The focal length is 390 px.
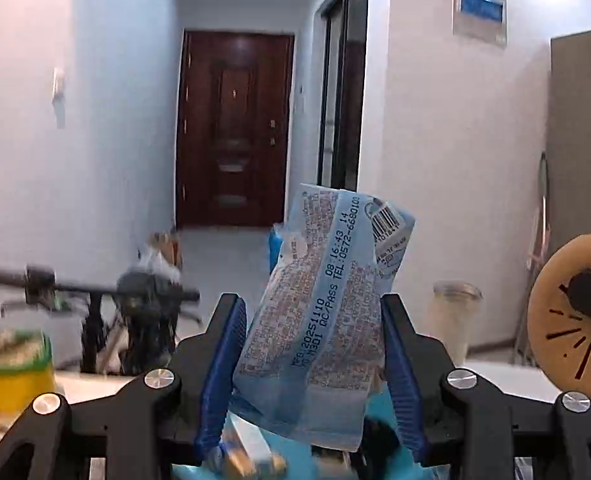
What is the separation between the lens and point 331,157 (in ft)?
9.73

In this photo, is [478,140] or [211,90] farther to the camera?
[211,90]

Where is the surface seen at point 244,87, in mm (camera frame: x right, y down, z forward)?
(-556, -1610, 3935)

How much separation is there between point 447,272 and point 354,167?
100.1 centimetres

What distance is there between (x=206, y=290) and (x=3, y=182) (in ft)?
6.53

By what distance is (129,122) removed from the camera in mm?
2106

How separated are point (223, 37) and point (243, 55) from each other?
30.5cm

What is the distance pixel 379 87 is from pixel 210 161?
2.82 m

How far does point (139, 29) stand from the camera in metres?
2.00

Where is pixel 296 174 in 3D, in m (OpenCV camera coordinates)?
(0.005, -0.647, 3.859)

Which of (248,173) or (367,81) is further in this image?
(248,173)

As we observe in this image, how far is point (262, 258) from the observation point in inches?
138.05

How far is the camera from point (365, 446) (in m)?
0.43

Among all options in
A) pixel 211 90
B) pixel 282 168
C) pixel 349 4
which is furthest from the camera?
pixel 282 168

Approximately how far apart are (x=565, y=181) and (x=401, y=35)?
3.489 feet

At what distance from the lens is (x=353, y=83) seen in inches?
94.52

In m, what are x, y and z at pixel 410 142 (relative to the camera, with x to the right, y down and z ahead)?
(0.494, -0.414, 1.599)

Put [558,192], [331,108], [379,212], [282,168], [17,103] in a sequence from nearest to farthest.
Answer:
[379,212] → [17,103] → [558,192] → [331,108] → [282,168]

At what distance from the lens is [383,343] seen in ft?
0.36

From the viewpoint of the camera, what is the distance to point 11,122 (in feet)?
2.77

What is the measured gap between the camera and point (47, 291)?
594 millimetres

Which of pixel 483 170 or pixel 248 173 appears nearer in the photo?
pixel 483 170

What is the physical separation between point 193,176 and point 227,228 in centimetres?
68.1
